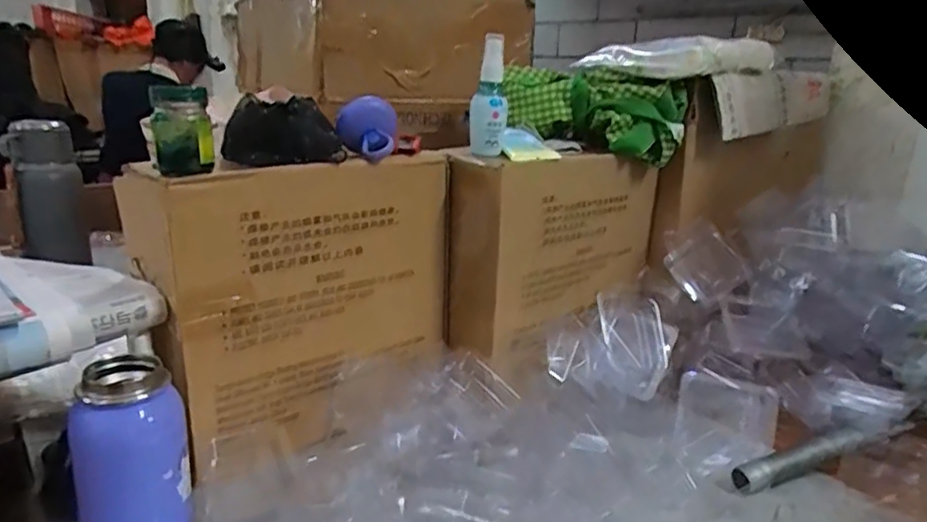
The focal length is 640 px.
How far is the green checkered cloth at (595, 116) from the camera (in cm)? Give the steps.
Edge pixels: (507, 100), (684, 126)
True span ≈ 21.1 cm
Span in pixels = √((684 - 507)² + (126 - 100)²) = 179 px
Distance from the camera = focal length · true span / span in pixels = 640 · 21.1 / 179 = 75.4 cm
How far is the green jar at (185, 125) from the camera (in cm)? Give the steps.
Edge pixels: (176, 86), (187, 175)
True span ≈ 6.9 cm
Span in pixels = √((187 - 176)² + (175 - 86)²) = 90 px
Distance from the camera = focal length · true span / span in pixels = 640 · 6.9 / 90 = 49.1 cm
